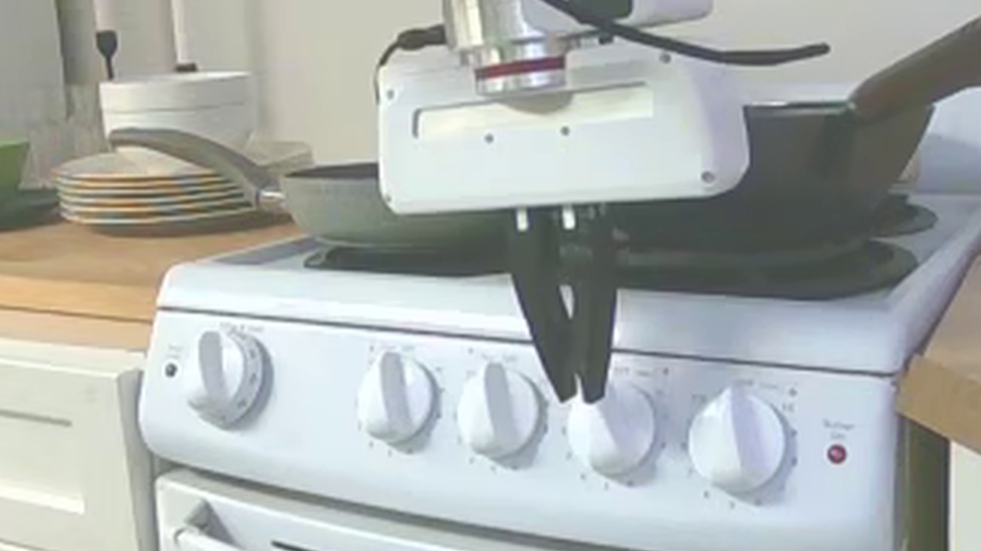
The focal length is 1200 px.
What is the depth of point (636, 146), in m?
0.55
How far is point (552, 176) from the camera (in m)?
0.57
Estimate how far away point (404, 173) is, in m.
0.62
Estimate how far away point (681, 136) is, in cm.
53.1
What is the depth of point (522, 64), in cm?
57.8
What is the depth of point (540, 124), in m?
0.57
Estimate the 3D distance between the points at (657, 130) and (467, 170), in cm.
11.0
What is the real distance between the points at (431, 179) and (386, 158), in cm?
3.2
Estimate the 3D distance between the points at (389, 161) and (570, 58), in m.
0.13
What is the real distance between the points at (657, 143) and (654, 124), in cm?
0.8
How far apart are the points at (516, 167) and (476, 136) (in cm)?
2.7
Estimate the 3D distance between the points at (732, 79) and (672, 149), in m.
0.04
